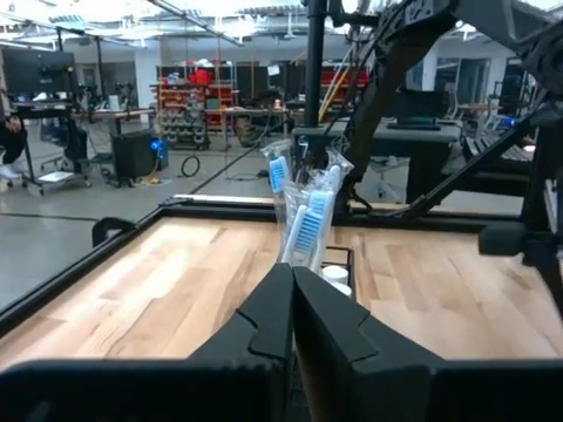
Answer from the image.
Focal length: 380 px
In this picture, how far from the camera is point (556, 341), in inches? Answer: 17.9 inches
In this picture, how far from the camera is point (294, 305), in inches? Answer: 3.4 inches
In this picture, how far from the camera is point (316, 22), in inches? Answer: 44.3 inches
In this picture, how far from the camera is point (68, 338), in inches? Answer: 17.0 inches
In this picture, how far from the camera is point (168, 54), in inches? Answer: 186.8 inches
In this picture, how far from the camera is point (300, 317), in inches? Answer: 3.5 inches
